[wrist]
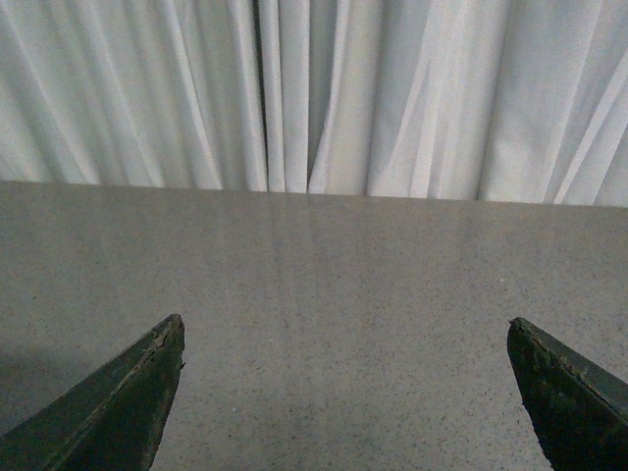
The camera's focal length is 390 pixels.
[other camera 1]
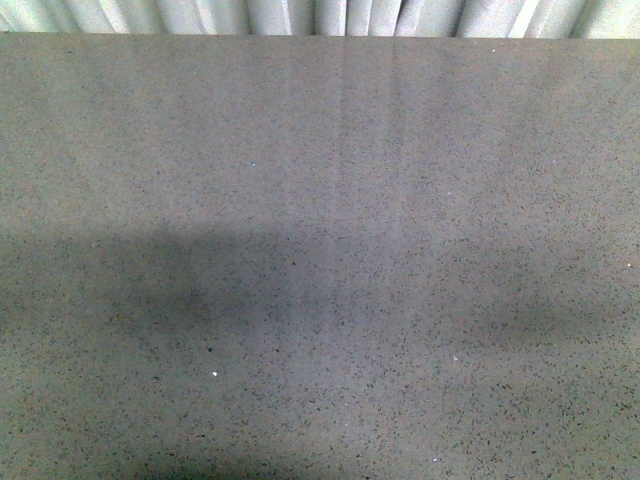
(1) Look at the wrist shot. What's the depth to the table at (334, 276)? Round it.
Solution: 0.49 m.
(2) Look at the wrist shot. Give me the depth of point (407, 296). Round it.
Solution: 0.45 m.
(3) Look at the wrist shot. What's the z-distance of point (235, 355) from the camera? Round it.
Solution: 0.38 m.
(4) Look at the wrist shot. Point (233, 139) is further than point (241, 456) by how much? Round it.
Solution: 0.40 m.
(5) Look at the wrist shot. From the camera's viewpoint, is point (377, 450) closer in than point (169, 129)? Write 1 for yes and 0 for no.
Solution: 1
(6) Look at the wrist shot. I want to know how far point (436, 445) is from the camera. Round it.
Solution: 0.30 m.
